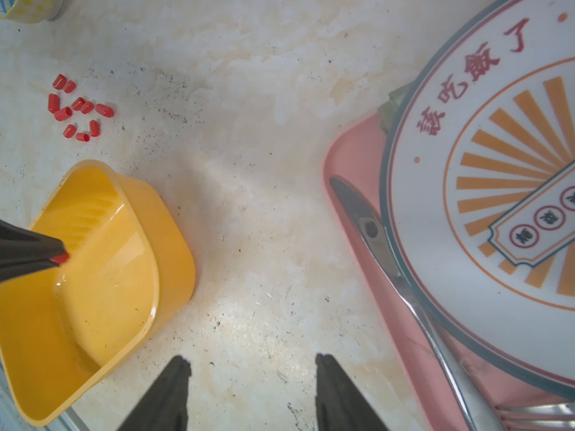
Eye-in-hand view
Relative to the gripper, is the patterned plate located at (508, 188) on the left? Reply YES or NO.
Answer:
NO.
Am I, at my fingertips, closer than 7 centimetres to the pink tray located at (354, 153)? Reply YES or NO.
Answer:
NO.
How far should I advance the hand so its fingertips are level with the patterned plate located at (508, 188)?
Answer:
~81 millimetres.
